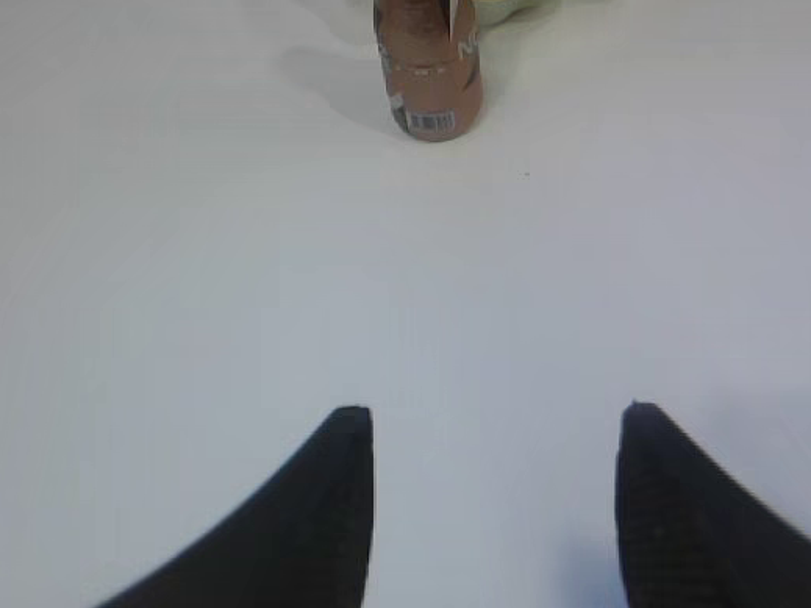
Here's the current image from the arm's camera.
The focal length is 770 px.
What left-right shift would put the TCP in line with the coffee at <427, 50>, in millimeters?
33mm to the left
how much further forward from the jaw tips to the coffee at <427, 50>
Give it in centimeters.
32.4cm
